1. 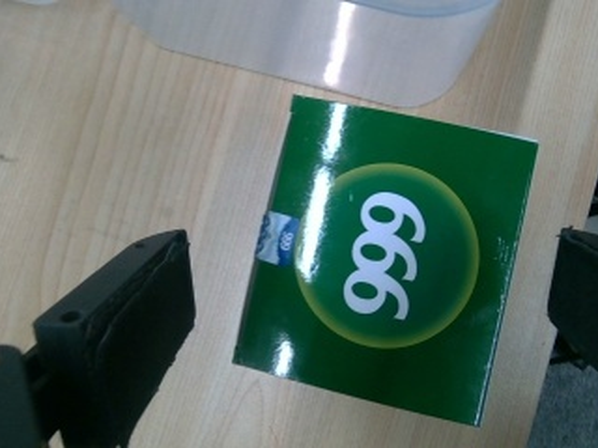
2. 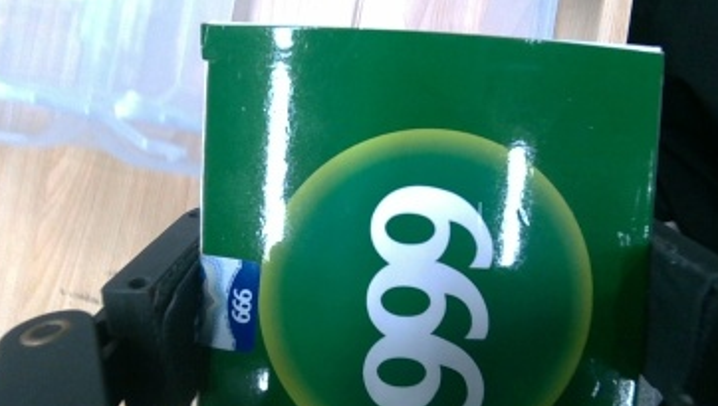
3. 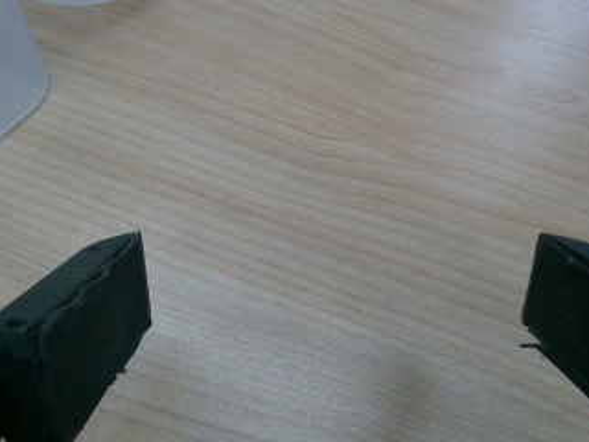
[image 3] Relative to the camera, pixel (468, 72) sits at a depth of 0.211 m.
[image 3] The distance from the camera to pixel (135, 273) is 0.083 m.
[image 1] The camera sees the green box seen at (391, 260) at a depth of 0.117 m.
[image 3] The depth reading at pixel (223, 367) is 0.116 m.
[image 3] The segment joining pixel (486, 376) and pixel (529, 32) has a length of 0.220 m.
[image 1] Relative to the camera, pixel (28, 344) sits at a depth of 0.219 m.
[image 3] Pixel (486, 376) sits 0.124 m from the camera.
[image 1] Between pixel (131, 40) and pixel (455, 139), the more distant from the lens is pixel (131, 40).
